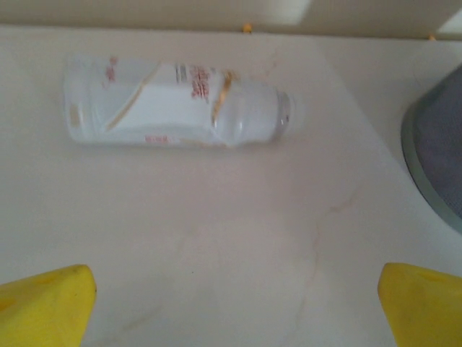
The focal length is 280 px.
teleop here, will the bottle fit between the pads at 1.6 inches open? (yes/no)
Answer: No.
What is the longest dimension of the bottle, in inches?
Answer: I'd put the bottle at 7.6 inches.
I'd like the distance from the camera to the bin. In inches, please.
Answer: Looks like 11.6 inches.
